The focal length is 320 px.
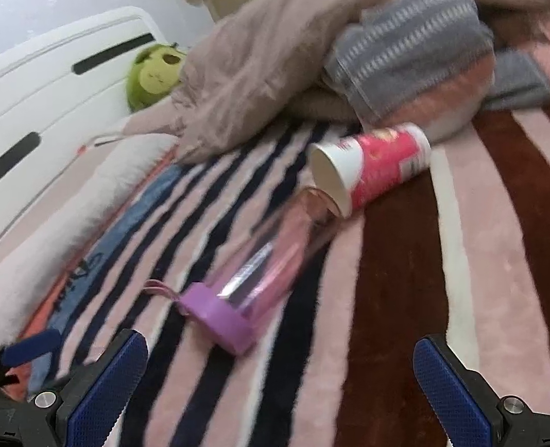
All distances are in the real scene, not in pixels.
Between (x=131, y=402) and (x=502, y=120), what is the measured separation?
589 mm

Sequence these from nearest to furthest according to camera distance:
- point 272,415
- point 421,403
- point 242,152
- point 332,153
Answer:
point 421,403 < point 272,415 < point 332,153 < point 242,152

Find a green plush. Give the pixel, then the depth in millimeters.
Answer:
(155, 73), 1082 millimeters

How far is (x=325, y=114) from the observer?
1.911 ft

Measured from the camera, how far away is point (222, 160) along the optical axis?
1.997 feet

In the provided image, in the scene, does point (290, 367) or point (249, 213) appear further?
point (249, 213)

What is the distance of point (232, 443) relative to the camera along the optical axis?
0.191m

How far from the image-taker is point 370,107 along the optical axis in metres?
0.397

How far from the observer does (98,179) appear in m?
0.600

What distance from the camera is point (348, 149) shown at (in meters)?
0.298

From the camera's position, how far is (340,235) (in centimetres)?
30.7

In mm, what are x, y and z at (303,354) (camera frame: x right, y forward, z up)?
(22, 228, -100)

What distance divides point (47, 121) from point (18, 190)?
25.8 centimetres

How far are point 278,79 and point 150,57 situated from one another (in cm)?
90.1

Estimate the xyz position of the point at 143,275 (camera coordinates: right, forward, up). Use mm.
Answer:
(-176, 395, -67)

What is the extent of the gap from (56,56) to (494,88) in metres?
1.287

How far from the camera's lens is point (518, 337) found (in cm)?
15.8

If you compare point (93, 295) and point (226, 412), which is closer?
point (226, 412)
